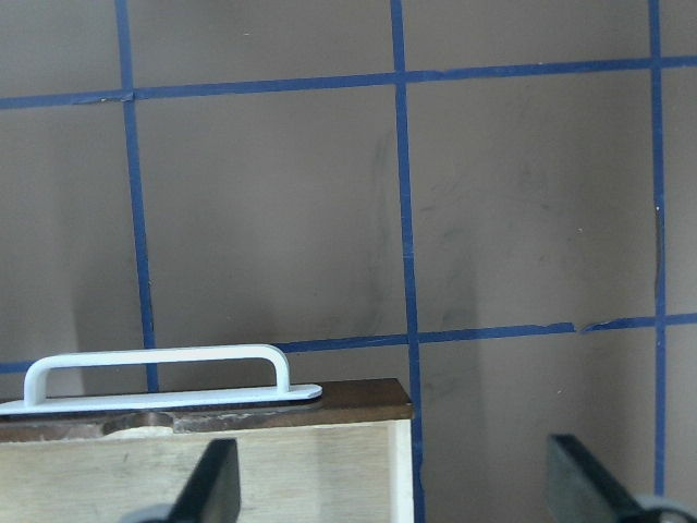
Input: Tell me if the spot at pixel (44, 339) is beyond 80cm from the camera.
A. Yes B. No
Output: B
